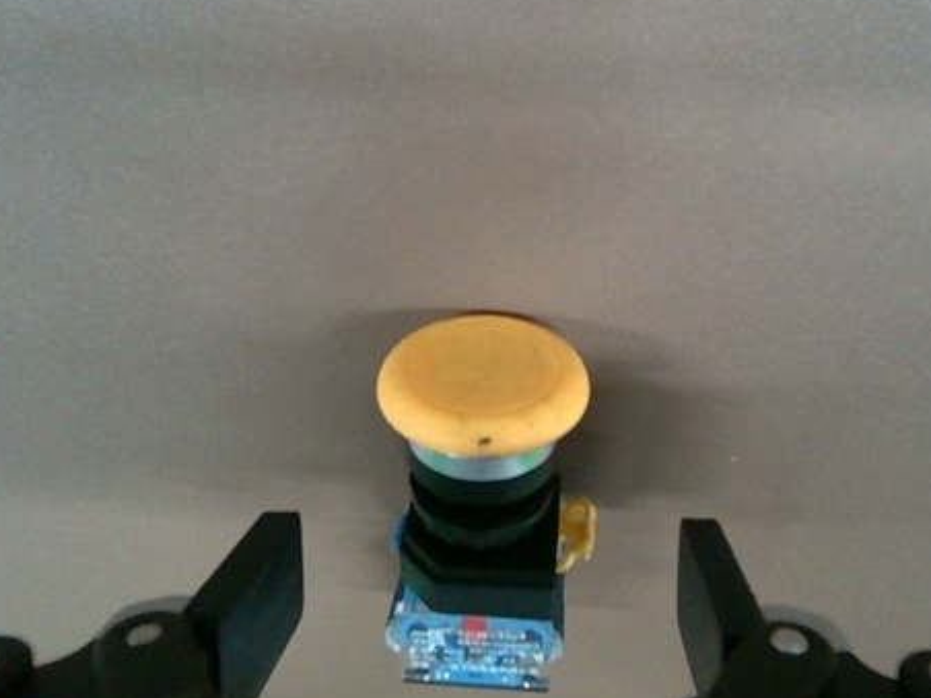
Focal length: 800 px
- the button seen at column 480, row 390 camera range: 14 cm
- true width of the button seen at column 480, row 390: 4 cm
